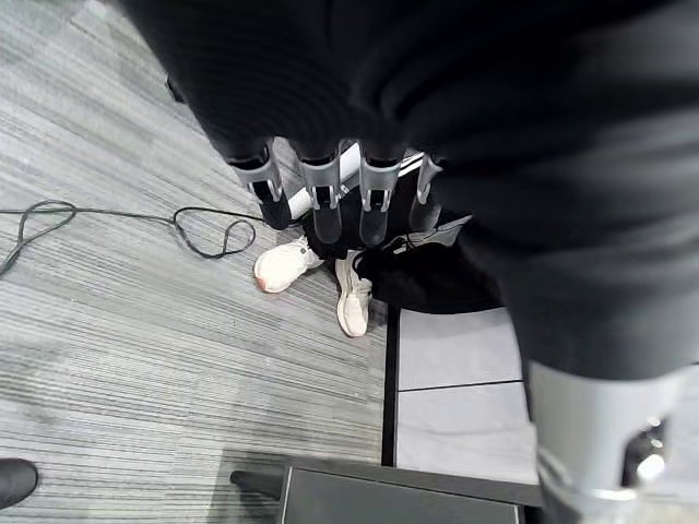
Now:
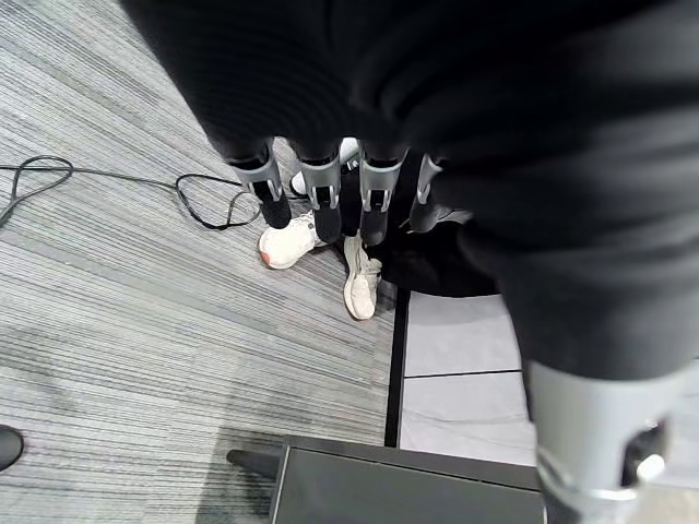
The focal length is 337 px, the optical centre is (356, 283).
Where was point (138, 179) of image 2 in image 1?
[137, 215]
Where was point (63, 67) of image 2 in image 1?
[63, 112]
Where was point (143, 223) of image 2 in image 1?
[144, 256]
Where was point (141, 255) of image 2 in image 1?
[142, 288]
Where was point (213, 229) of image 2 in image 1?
[210, 258]
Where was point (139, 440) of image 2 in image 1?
[146, 466]
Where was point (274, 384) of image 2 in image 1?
[274, 405]
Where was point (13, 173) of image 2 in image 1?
[20, 216]
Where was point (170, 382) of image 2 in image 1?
[174, 408]
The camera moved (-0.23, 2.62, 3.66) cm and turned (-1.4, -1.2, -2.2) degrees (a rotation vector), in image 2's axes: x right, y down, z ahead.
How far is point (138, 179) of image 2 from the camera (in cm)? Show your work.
Same point in image 1: (137, 215)
Lens distortion: small
With the camera's turn undone = (137, 215) rotated by (1.4, 1.2, 2.2) degrees = (149, 199)
Shift in y = 199 - 179 = 20 px
Pixels from centre = 199 - 283 = -84 px
Depth = (focal length * move down - pixels from centre * move ahead) / shift = (337 * 2.62 - (-84) * 3.66) / 20 = (882.94 - (-307.44)) / 20 = 1190.38 / 20 = 59.5 cm
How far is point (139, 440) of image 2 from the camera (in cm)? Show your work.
Same point in image 1: (146, 466)
Lens distortion: small
With the camera's turn undone = (146, 466) rotated by (1.4, 1.2, 2.2) degrees = (152, 445)
Shift in x = 152 - 139 = 13 px
Pixels from centre = 152 - 356 = -204 px
Depth = (focal length * move right - pixels from centre * move ahead) / shift = (337 * (-0.23) - (-204) * 3.66) / 13 = (-77.51 - (-746.64)) / 13 = 669.13 / 13 = 51.5 cm
